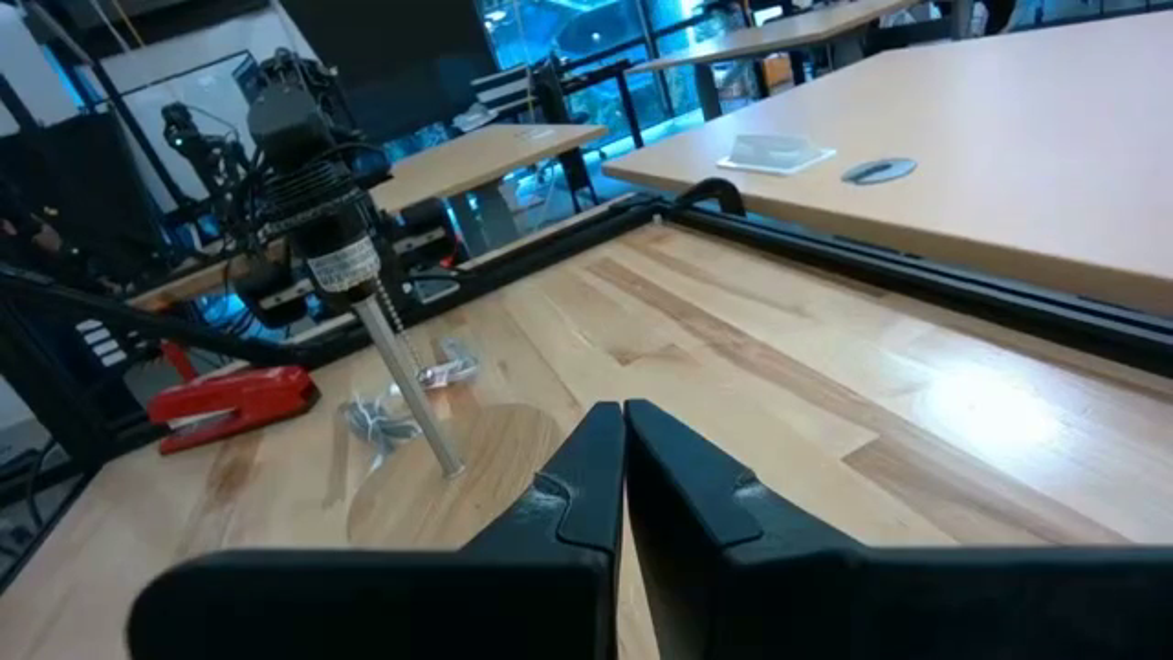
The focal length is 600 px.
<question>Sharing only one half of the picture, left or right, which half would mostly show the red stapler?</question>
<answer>left</answer>
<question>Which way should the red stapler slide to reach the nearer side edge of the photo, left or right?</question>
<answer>left</answer>
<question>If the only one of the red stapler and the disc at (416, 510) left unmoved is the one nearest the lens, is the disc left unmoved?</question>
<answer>yes</answer>
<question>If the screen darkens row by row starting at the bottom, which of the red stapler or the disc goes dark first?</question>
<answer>the disc</answer>
